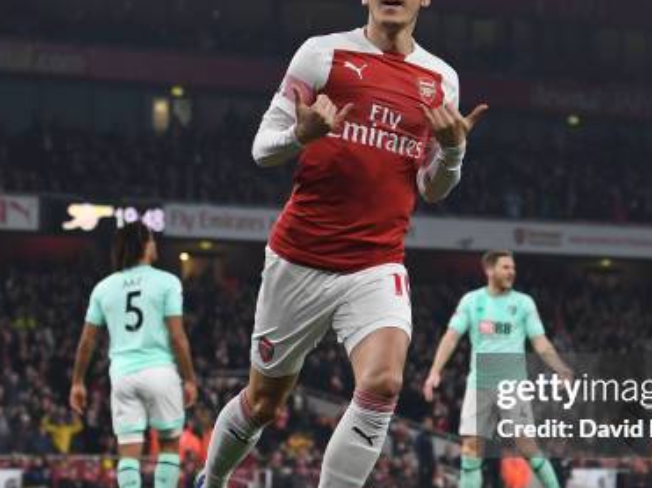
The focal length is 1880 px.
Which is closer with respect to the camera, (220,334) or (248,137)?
(220,334)

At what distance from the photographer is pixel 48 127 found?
48.5 metres

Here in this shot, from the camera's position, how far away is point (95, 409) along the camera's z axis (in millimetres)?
33430

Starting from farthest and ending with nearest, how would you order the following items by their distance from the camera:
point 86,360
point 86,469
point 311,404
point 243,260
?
1. point 243,260
2. point 311,404
3. point 86,469
4. point 86,360

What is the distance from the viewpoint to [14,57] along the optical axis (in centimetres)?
4893

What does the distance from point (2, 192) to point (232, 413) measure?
119 ft

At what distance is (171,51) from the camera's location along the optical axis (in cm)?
5183

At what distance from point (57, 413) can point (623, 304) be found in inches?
826

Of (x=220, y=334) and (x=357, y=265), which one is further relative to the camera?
(x=220, y=334)

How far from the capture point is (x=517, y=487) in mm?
31950

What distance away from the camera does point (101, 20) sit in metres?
52.1

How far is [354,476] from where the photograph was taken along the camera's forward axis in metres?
7.58

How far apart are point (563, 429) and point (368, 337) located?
90.1ft

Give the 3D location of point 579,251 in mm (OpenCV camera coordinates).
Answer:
(6714, 209, 49738)

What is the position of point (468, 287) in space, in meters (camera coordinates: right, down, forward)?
(3.79, 1.15, 49.96)

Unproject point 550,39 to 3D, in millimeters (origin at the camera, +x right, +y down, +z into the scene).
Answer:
(6822, -6210, 56969)

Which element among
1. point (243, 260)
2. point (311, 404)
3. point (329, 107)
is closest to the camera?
point (329, 107)

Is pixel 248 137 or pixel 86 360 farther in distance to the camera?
pixel 248 137

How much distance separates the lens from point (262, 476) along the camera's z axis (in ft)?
101

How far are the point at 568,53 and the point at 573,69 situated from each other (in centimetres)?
51

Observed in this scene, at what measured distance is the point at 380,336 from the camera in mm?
7546

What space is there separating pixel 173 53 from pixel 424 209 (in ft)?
28.3

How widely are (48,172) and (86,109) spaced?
5.47m
